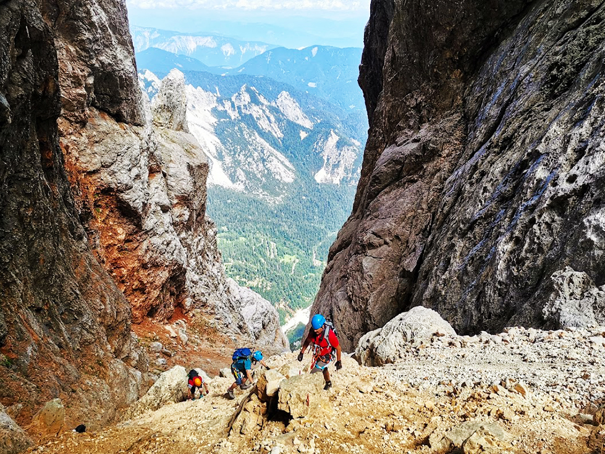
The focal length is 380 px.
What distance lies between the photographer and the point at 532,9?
2109 cm

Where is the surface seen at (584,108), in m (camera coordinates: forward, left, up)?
(13.55, -10.16, 4.26)

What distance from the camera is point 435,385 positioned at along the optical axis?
9078 millimetres

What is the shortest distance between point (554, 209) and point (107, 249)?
22962 mm

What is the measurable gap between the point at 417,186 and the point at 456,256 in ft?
31.6

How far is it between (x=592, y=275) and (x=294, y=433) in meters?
9.22

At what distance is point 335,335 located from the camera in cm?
916

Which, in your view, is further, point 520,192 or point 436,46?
point 436,46

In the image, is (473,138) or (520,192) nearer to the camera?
(520,192)

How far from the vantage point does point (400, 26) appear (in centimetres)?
2984

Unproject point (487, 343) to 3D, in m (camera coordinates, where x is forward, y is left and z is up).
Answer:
(11.31, -5.56, -3.48)

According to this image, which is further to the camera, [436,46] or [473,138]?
[436,46]

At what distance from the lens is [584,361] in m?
8.67

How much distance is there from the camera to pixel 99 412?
1118 centimetres

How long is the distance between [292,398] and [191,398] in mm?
7672

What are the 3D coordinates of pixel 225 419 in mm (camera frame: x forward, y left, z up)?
(8890, 1798, -4499)

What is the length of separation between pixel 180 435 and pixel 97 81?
2251 cm

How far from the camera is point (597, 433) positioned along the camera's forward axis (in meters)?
5.81

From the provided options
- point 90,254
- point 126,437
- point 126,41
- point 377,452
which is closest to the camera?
point 377,452

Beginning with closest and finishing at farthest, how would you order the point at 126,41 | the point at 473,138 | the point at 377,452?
the point at 377,452 < the point at 473,138 < the point at 126,41

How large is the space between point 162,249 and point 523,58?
2431cm

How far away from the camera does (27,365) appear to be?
970 cm

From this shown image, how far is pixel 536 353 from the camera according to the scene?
31.8 ft
